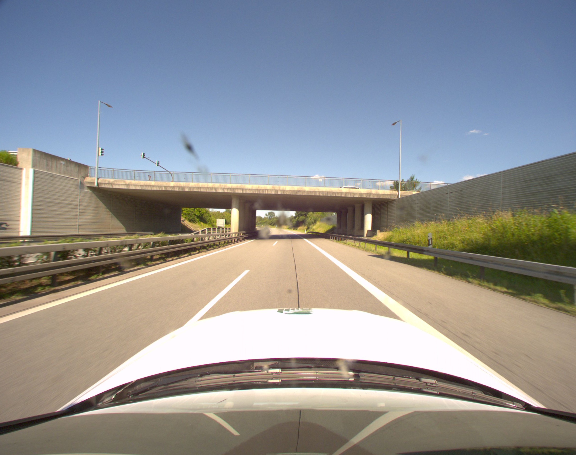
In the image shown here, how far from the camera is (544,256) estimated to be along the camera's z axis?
7.71 meters

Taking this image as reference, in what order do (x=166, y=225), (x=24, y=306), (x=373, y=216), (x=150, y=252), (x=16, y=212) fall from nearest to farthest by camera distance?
(x=24, y=306), (x=150, y=252), (x=16, y=212), (x=373, y=216), (x=166, y=225)

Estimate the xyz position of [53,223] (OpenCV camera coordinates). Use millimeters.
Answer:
(-21875, -259, 19718)

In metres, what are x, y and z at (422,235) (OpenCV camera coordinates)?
(9.34, 0.68, 15.47)

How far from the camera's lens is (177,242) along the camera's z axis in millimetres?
12173

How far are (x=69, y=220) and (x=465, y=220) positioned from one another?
33315 mm

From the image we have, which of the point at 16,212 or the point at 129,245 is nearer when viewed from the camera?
the point at 129,245

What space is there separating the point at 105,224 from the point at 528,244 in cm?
3564

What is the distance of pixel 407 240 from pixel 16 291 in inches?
770

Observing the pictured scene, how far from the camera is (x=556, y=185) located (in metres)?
9.93

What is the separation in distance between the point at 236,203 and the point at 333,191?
11.5 metres

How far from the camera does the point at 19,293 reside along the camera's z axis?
197 inches

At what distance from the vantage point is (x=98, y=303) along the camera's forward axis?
4634 millimetres

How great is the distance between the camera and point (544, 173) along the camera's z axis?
10.4m

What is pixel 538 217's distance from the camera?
9.67 m

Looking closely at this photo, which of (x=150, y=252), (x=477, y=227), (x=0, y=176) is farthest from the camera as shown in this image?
(x=0, y=176)

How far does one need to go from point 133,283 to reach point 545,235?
14469 mm

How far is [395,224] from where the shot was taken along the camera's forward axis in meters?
24.4

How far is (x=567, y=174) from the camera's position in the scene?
9602 millimetres

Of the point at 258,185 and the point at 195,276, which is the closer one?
the point at 195,276

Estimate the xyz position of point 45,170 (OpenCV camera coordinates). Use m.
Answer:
(-21.77, -4.85, 19.07)

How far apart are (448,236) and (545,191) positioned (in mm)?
4405

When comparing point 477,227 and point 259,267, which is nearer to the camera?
point 259,267
